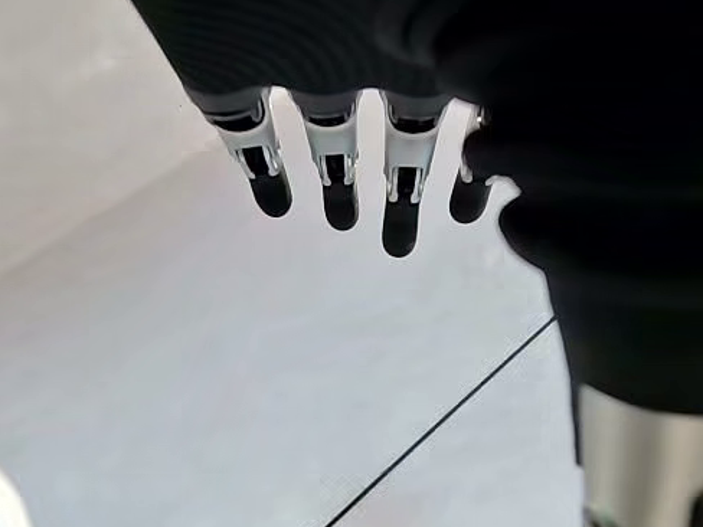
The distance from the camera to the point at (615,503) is 0.066 meters.
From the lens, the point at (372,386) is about 0.526 meters away.
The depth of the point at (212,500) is 0.480 meters.
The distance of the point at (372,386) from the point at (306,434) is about 0.092 meters.
